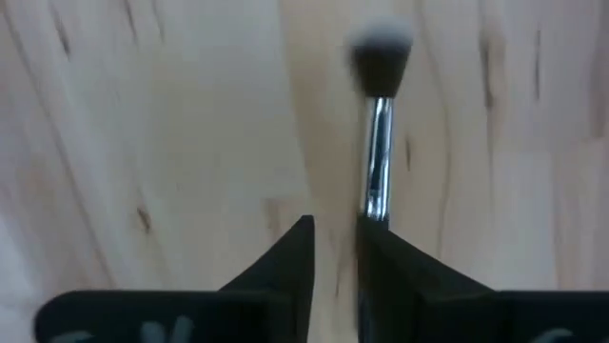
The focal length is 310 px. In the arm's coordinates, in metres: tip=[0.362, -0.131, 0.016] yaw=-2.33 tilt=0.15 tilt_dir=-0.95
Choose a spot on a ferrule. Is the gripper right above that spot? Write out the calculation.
Ferrule: pixel (378, 194)
Where the gripper would land: (328, 204)
Error right in the picture ≈ 0.021 m
Error up in the picture ≈ 0.004 m
Picture right, in the arm's axes = (cos(yaw), sin(yaw)) = (cos(-2.33), sin(-2.33)) = (-0.688, -0.725)
Picture up, in the arm's axes = (-sin(yaw), cos(yaw)) = (0.725, -0.688)
Move = error right × picture right + error up × picture up = 0.021 × (-0.688, -0.725) + 0.004 × (0.725, -0.688) = (-0.012, -0.018) m
Goal = tip + move = (0.362, -0.131) + (-0.012, -0.018) = (0.350, -0.149) m
Distance to move = √((-0.012)² + (-0.018)²) = 0.022 m
Lined up (within 0.02 m)? 0.022 ≥ 0.02, so no
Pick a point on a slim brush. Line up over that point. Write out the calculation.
Slim brush: pixel (380, 134)
Where the gripper would land: (328, 204)
Error right in the picture ≈ 0.020 m
Error up in the picture ≈ 0.030 m
Picture right, in the arm's axes = (cos(yaw), sin(yaw)) = (cos(-2.33), sin(-2.33)) = (-0.688, -0.725)
Picture up, in the arm's axes = (-sin(yaw), cos(yaw)) = (0.725, -0.688)
Move = error right × picture right + error up × picture up = 0.020 × (-0.688, -0.725) + 0.030 × (0.725, -0.688) = (0.008, -0.035) m
Goal = tip + move = (0.362, -0.131) + (0.008, -0.035) = (0.370, -0.166) m
Distance to move = √(0.008² + (-0.035)²) = 0.036 m
Lined up already (within 0.02 m)? 0.036 ≥ 0.02, so no
